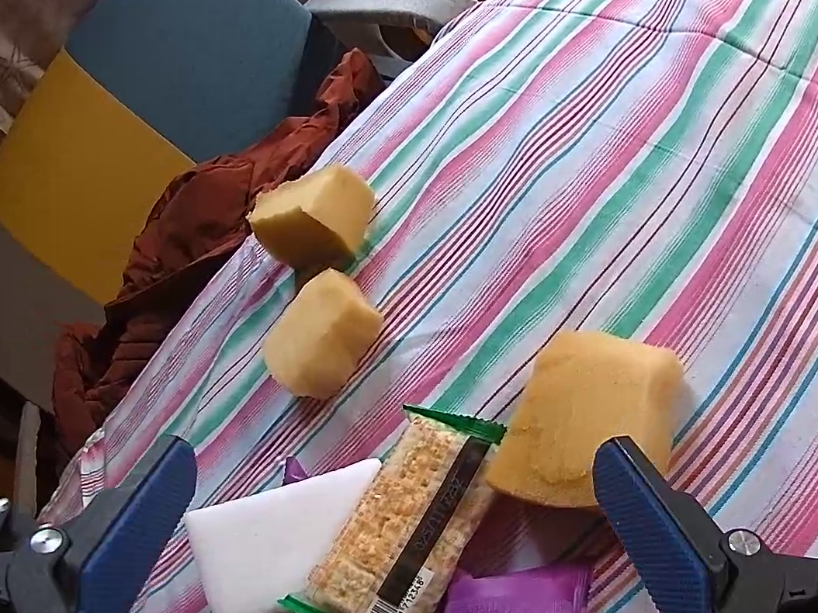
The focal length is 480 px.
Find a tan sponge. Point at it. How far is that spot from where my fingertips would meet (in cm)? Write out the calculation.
Where the fingertips would meet: pixel (396, 429), depth ≈ 12.9 cm
Tan sponge: pixel (311, 223), depth ≈ 31.5 cm
Ahead = object depth − fingertip depth = 31.5 − 12.9 = 18.6 cm
Right of the fingertips ≈ -5.6 cm
Down from the fingertips ≈ -8.7 cm
Straight-line distance = √(ahead² + right² + down²) = √(18.6² + (-5.6)² + (-8.7)²) = 21.3 cm
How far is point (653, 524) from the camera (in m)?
0.076
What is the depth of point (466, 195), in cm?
29.6
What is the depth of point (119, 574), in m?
0.066
